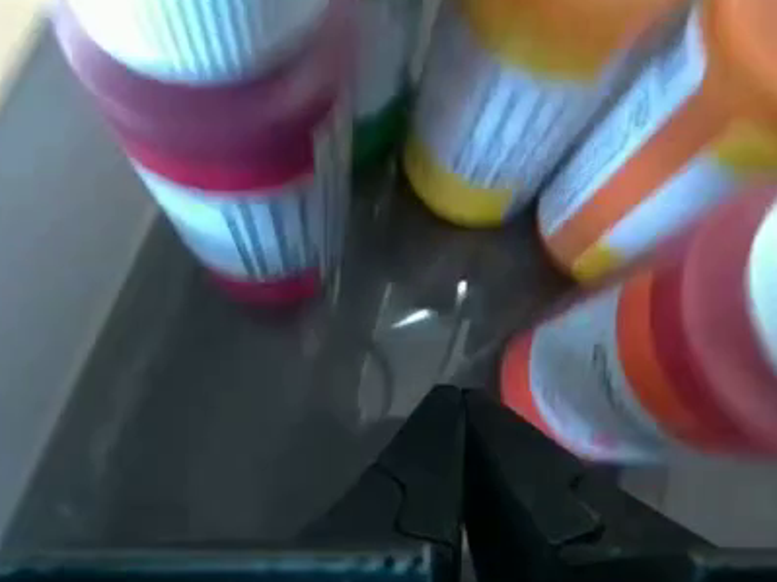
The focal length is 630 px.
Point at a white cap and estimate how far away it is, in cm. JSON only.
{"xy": [197, 16], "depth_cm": 5.9}
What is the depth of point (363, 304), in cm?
14.5
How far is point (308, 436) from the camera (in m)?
0.137
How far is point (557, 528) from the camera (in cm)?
6.2
